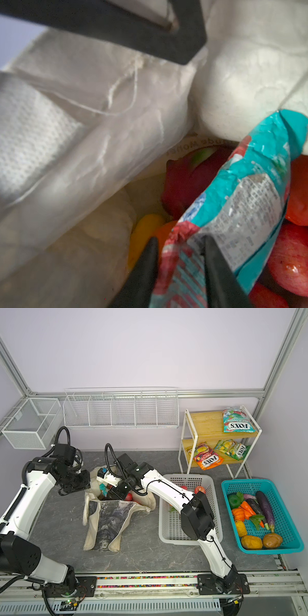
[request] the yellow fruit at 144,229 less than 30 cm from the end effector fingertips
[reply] yes
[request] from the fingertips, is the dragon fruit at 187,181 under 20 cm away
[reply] yes
